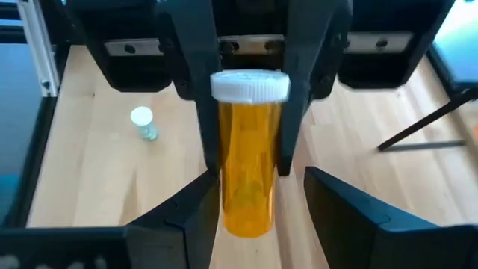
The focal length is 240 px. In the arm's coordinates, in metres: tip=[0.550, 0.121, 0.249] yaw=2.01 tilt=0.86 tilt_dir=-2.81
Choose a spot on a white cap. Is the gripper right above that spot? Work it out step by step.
White cap: at (246, 86)
Going straight down, the gripper lands at: (267, 176)
Offset right in the picture ≈ -0.015 m
Offset up in the picture ≈ 0.018 m
Picture right, in the arm's axes = (cos(yaw), sin(yaw)) = (cos(2.01), sin(2.01)) = (-0.425, 0.905)
Picture up, in the arm's axes = (-sin(yaw), cos(yaw)) = (-0.905, -0.425)
Move = offset right × picture right + offset up × picture up = -0.015 × (-0.425, 0.905) + 0.018 × (-0.905, -0.425) = (-0.010, -0.021) m
Goal = tip + move = (0.550, 0.121) + (-0.010, -0.021) = (0.540, 0.100) m
Length of the move = √((-0.010)² + (-0.021)²) = 0.023 m
Lined up (within 0.02 m)? 0.023 ≥ 0.02, so no
